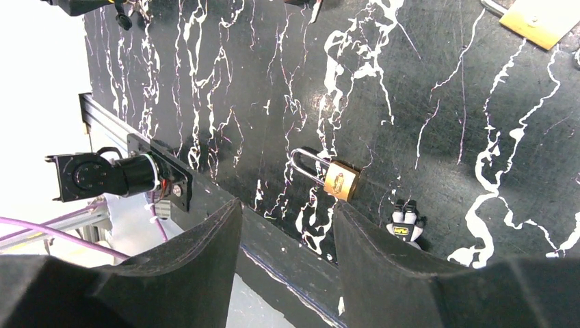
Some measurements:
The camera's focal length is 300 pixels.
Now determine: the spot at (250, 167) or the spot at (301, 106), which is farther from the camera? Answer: Checking the spot at (250, 167) against the spot at (301, 106), the farther from the camera turns out to be the spot at (250, 167).
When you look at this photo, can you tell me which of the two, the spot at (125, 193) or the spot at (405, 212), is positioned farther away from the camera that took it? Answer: In terms of distance to the camera, between the spot at (125, 193) and the spot at (405, 212) the larger belongs to the spot at (125, 193).
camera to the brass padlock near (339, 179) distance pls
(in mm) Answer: The brass padlock near (339, 179) lies at roughly 264 mm from the camera.
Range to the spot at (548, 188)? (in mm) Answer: Seen from the camera, the spot at (548, 188) lies at a depth of 181 mm.
